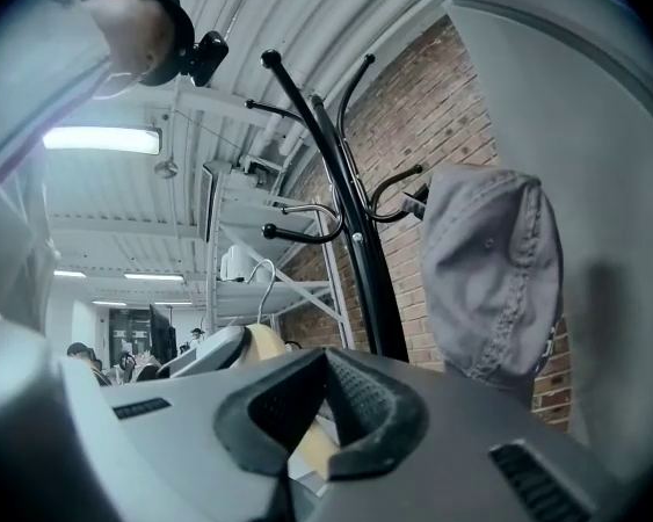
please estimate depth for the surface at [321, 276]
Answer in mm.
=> 1162 mm
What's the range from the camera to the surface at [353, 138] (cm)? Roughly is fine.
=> 99 cm
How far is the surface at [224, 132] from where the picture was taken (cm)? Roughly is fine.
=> 126 cm
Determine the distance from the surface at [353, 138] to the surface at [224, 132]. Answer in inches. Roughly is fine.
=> 47 in
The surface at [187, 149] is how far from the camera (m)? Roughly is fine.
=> 1.25 m
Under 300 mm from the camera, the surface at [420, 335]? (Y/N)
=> N
